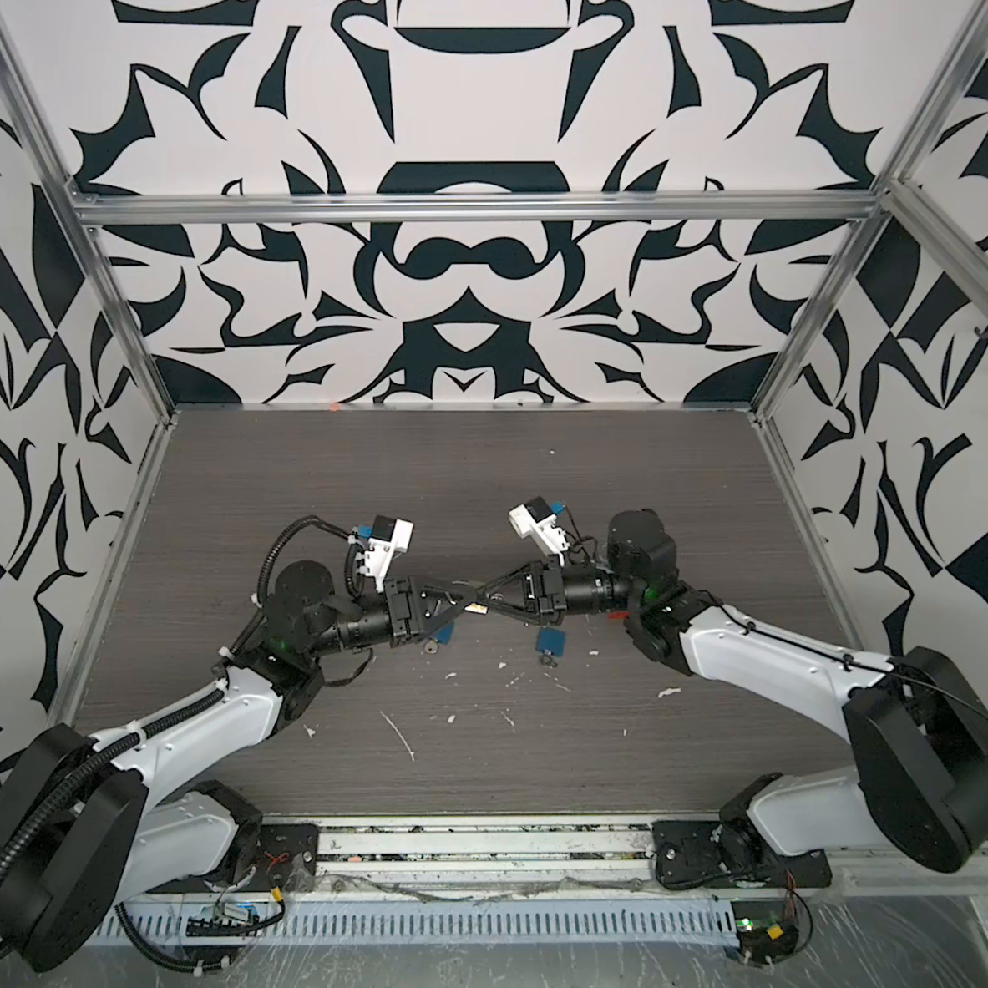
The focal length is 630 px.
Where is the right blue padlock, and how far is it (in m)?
(552, 642), 0.941 m
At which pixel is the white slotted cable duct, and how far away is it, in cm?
(407, 919), 71.9 cm
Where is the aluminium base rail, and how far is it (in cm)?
(357, 858), 76.6 cm
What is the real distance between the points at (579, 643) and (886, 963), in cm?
47.1
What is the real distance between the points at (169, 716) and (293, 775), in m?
0.35
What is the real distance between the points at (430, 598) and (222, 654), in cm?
22.6
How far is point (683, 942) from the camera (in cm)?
70.8
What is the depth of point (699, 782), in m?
0.82
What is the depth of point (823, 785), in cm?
56.8
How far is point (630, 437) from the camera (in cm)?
125.7
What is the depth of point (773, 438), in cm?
127.4
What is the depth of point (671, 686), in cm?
89.3
